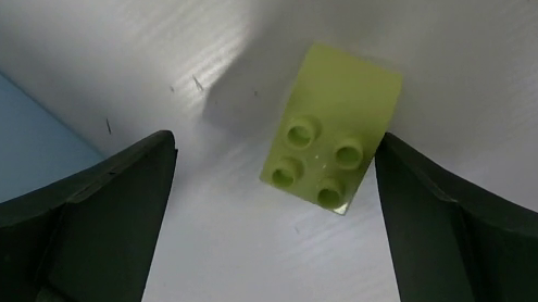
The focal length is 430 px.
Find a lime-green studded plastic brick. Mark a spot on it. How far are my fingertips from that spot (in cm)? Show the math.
Where the fingertips would meet: pixel (273, 143), depth ≈ 14.9 cm
Lime-green studded plastic brick: pixel (339, 110), depth ≈ 13.4 cm
Forward = object depth - fingertip depth = 13.4 - 14.9 = -1.5 cm
Right of the fingertips ≈ 2.1 cm
Down from the fingertips ≈ -1.2 cm
Distance = sqrt(forward^2 + right^2 + down^2) = sqrt((-1.5)^2 + 2.1^2 + (-1.2)^2) = 2.8 cm
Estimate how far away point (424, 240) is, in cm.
9.6
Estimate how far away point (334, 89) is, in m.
0.134
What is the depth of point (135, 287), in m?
0.115
